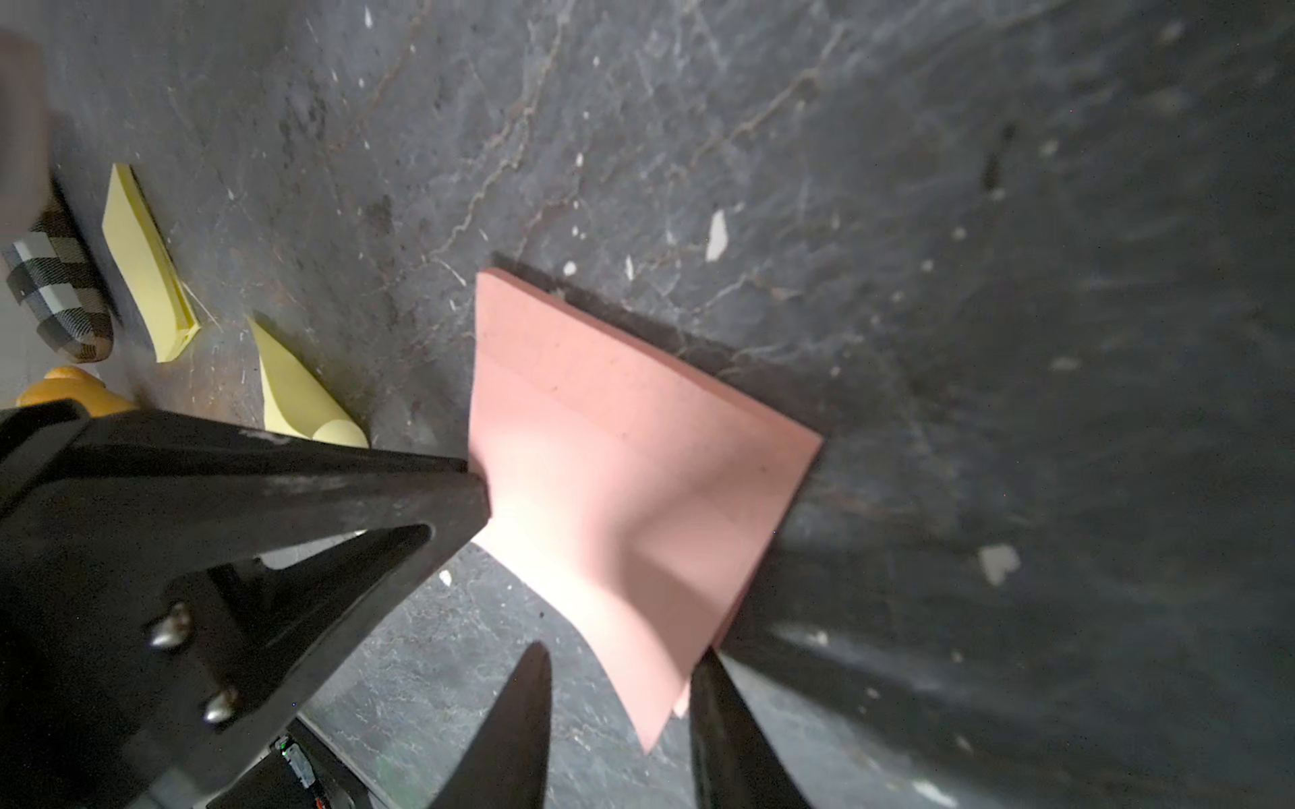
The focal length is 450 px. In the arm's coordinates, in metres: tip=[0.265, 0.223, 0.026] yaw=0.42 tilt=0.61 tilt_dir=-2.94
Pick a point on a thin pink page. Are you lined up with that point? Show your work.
Thin pink page: pixel (641, 470)
Spot straight below the gripper: (653, 630)
Gap right in the picture ≈ -0.004 m
Gap up in the picture ≈ 0.037 m
Picture right, in the arm's axes = (cos(yaw), sin(yaw)) = (cos(0.42), sin(0.42)) = (0.913, 0.408)
Picture up, in the arm's axes = (-sin(yaw), cos(yaw)) = (-0.408, 0.913)
Move = gap right · picture right + gap up · picture up = -0.004 · (0.913, 0.408) + 0.037 · (-0.408, 0.913) = (-0.019, 0.032) m
Goal = tip + move = (0.265, 0.223) + (-0.019, 0.032) = (0.246, 0.255) m
Distance to move = √((-0.019)² + 0.032²) = 0.037 m
Lined up (within 0.02 m)? 0.037 ≥ 0.02, so no
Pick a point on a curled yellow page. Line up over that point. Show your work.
Curled yellow page: pixel (303, 414)
Spot straight below the gripper: (653, 630)
Gap right in the picture ≈ -0.137 m
Gap up in the picture ≈ 0.024 m
Picture right, in the arm's axes = (cos(yaw), sin(yaw)) = (cos(0.42), sin(0.42)) = (0.913, 0.408)
Picture up, in the arm's axes = (-sin(yaw), cos(yaw)) = (-0.408, 0.913)
Move = gap right · picture right + gap up · picture up = -0.137 · (0.913, 0.408) + 0.024 · (-0.408, 0.913) = (-0.135, -0.034) m
Goal = tip + move = (0.265, 0.223) + (-0.135, -0.034) = (0.130, 0.189) m
Distance to move = √((-0.135)² + (-0.034)²) = 0.139 m
Lined up to begin with (within 0.02 m)? 0.139 ≥ 0.02, so no
